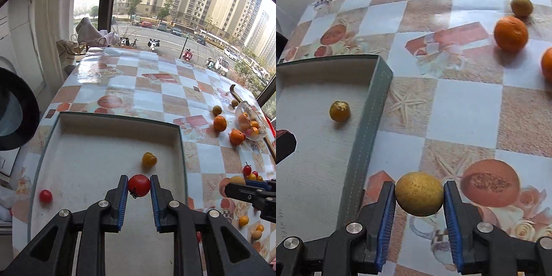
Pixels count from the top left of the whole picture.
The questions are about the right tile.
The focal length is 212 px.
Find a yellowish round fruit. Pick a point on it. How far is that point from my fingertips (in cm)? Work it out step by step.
Where the fingertips would meet: pixel (419, 193), depth ≈ 12.9 cm
Yellowish round fruit: pixel (419, 197), depth ≈ 11.0 cm
Forward = object depth - fingertip depth = 11.0 - 12.9 = -1.9 cm
Right of the fingertips ≈ 0.0 cm
Down from the fingertips ≈ -0.3 cm
Distance = sqrt(forward^2 + right^2 + down^2) = sqrt((-1.9)^2 + 0.0^2 + (-0.3)^2) = 1.9 cm
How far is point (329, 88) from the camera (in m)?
0.252
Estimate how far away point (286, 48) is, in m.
0.331
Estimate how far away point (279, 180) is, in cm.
24.4
